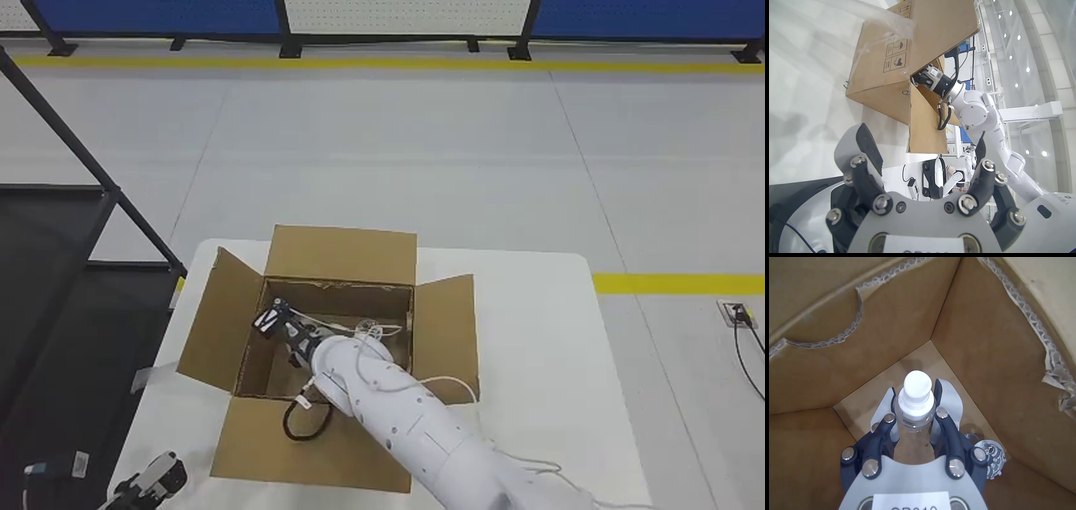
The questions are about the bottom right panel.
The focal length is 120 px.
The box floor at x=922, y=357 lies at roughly 22.0 centimetres from the camera.
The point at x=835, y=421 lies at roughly 18.6 centimetres from the camera.
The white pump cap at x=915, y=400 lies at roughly 7.2 centimetres from the camera.
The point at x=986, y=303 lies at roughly 9.2 centimetres from the camera.
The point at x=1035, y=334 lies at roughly 7.7 centimetres from the camera.
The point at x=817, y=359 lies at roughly 8.9 centimetres from the camera.
